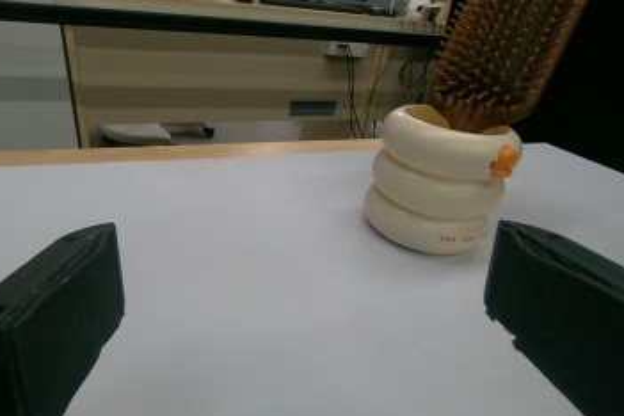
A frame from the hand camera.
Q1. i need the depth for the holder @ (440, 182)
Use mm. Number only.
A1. 280

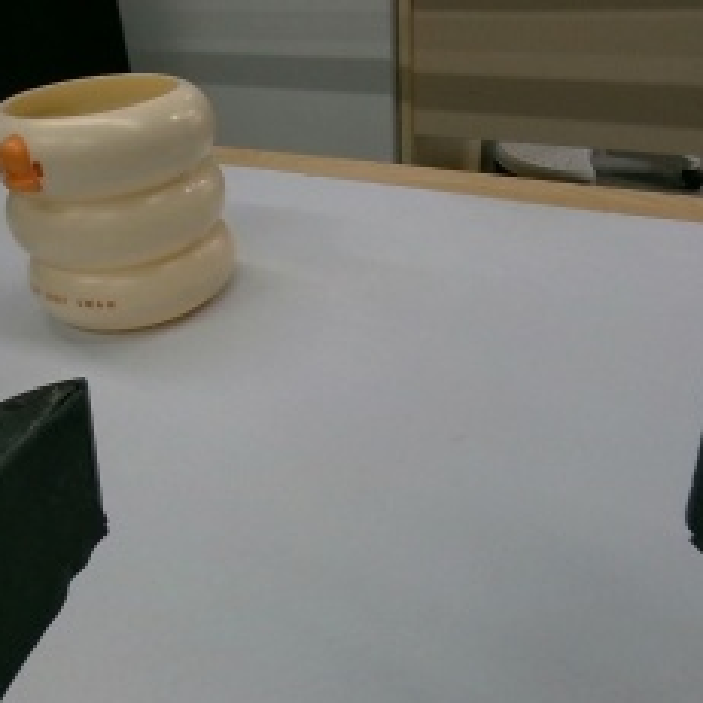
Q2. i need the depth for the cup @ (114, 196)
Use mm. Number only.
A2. 278

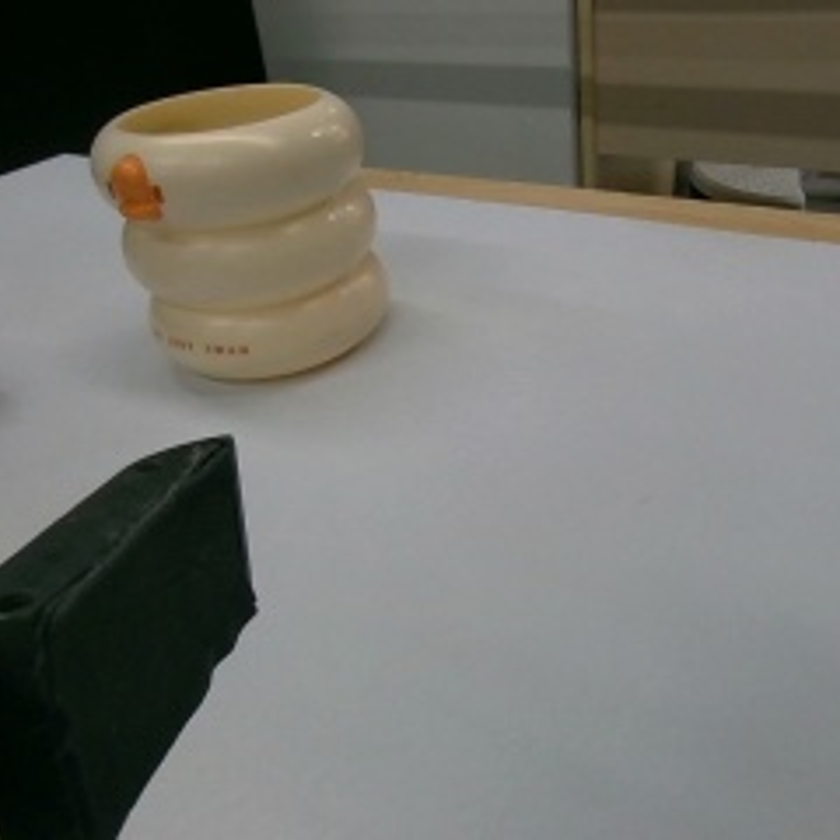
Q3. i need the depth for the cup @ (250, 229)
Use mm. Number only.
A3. 279

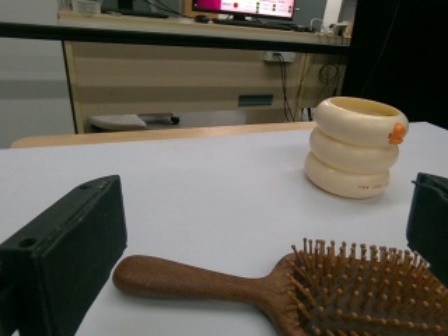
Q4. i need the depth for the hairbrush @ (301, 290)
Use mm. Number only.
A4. 193

